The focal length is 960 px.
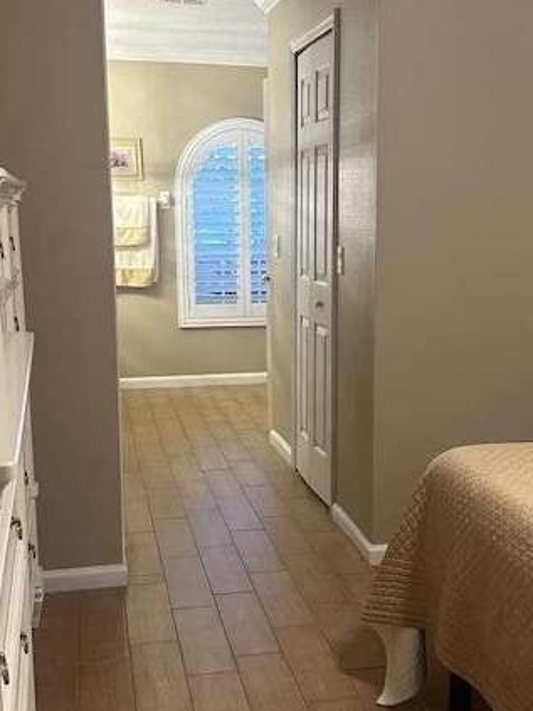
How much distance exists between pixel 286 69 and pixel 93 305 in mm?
2043

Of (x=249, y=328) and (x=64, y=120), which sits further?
(x=249, y=328)

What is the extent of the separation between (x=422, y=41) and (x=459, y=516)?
189 centimetres

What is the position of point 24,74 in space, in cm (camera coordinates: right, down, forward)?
(-81, -94, 332)

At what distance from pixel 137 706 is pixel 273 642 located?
0.54 m

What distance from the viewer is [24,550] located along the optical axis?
1980mm

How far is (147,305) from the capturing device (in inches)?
292

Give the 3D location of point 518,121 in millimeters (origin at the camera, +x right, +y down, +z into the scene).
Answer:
(939, -867, 3570)

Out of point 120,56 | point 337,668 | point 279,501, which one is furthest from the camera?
point 120,56

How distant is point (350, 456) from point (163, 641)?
1.21 m

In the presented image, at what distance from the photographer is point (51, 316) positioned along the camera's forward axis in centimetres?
343

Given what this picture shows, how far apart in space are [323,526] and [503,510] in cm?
208

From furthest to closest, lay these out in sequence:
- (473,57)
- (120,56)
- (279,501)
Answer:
(120,56) → (279,501) → (473,57)

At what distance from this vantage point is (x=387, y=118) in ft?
11.4

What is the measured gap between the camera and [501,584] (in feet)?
6.77

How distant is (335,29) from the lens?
156 inches

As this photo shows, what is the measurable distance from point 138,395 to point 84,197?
394cm

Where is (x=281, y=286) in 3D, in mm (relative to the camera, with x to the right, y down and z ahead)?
(86, -375, 5297)

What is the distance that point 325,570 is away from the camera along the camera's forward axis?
3.67m

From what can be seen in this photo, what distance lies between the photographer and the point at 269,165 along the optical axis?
5359 millimetres

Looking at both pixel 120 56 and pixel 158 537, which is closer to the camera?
pixel 158 537

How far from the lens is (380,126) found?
3.48 metres

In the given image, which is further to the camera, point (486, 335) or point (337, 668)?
point (486, 335)
